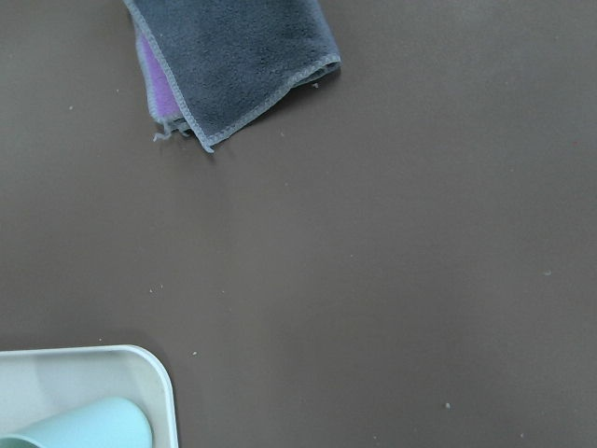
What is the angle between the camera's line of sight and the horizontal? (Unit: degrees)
75
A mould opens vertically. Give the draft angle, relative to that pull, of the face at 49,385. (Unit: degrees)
90
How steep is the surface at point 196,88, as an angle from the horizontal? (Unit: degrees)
2
